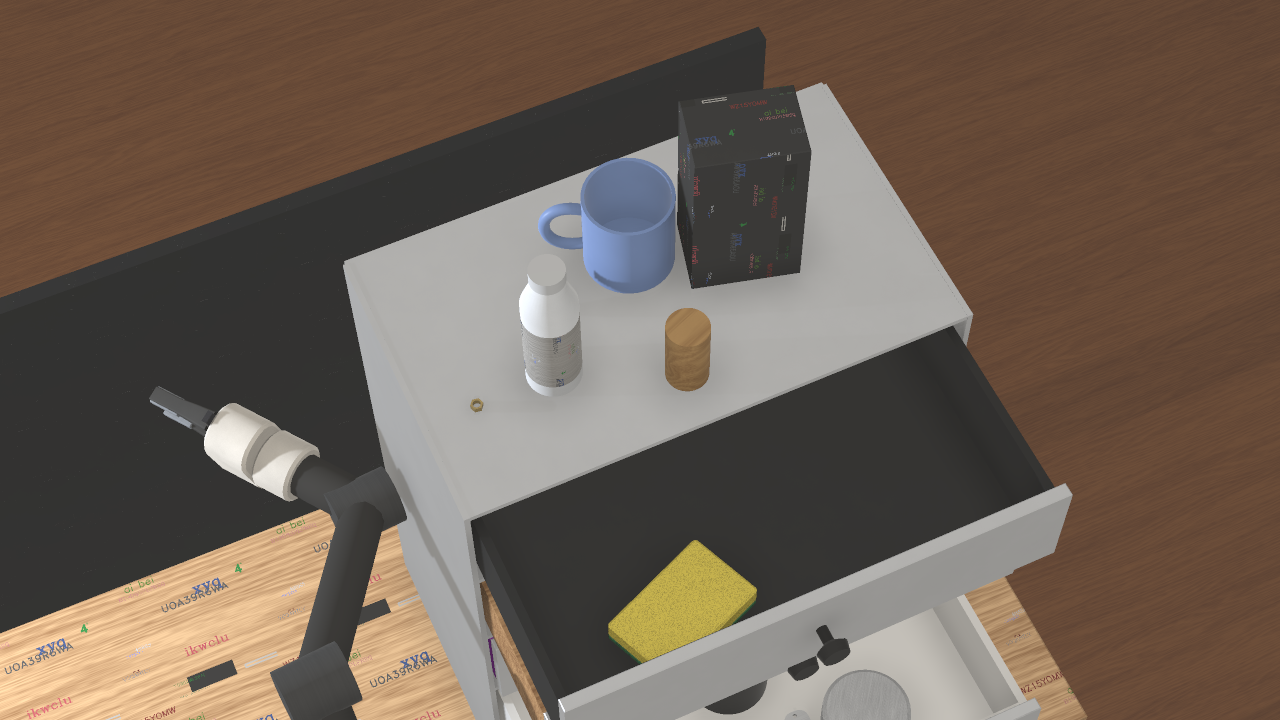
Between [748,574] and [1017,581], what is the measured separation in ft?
5.30

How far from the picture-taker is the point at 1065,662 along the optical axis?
3.41 m

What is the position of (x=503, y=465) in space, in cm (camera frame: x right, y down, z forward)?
(-11.1, 8.6, 187.1)

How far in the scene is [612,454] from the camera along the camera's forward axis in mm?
1876

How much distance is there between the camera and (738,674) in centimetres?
186.1

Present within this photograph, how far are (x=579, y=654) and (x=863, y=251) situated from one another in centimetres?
42.0

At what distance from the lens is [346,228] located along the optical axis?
2.53 meters

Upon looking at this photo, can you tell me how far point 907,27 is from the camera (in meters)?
4.04

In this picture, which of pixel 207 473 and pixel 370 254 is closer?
pixel 370 254

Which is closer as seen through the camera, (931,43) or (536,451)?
(536,451)

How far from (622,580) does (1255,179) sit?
224.4 cm

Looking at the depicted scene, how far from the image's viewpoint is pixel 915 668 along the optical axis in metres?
2.26

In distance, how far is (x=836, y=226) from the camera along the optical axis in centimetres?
199.2

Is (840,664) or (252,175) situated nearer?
(840,664)

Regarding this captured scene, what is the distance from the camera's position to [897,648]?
2274 millimetres

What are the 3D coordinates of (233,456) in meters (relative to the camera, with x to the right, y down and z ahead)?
(-0.379, 0.090, 2.152)

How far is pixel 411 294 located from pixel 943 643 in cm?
67.6
